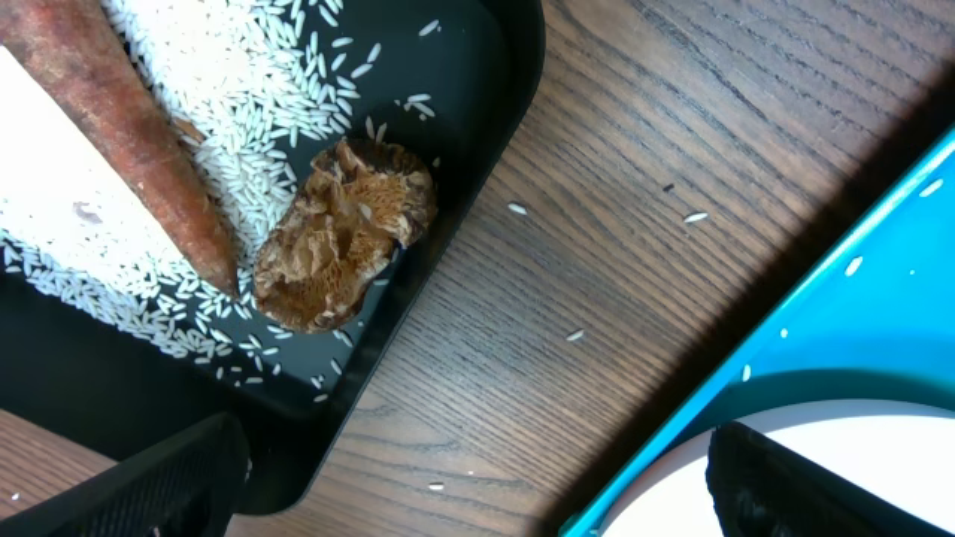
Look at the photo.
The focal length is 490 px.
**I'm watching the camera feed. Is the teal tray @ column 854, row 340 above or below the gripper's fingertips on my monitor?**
Above

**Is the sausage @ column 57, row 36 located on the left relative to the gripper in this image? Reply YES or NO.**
YES

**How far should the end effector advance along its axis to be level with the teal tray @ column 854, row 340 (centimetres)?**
6.2 cm

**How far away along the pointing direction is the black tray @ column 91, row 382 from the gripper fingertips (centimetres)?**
6.6 cm

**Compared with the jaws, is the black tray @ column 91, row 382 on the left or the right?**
Left

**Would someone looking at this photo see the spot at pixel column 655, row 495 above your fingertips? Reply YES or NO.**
NO

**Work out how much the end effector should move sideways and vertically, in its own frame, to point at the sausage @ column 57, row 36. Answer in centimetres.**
Left: 11.0 cm, then up: 7.2 cm

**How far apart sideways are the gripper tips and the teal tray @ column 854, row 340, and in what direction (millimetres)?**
Right: 125 mm

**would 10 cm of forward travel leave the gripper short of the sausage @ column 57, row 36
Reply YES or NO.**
NO

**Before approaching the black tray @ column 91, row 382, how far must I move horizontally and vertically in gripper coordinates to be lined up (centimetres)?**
Left: 13.9 cm, then down: 4.1 cm

